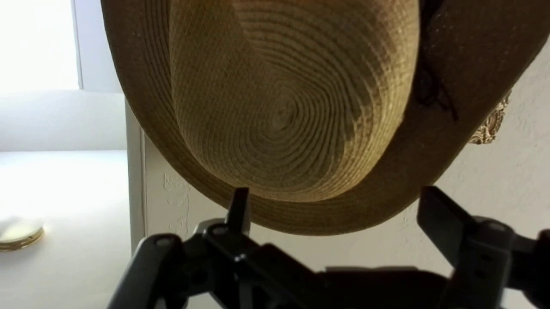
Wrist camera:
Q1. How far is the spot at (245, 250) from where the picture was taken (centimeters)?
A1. 9.7 cm

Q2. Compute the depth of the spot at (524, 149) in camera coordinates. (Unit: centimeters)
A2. 54.5 cm

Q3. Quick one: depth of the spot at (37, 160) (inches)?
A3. 55.8 in

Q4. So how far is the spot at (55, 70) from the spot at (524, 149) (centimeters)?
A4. 153.0 cm

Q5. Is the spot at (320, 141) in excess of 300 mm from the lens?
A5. nope

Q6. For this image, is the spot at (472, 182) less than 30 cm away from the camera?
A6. nope

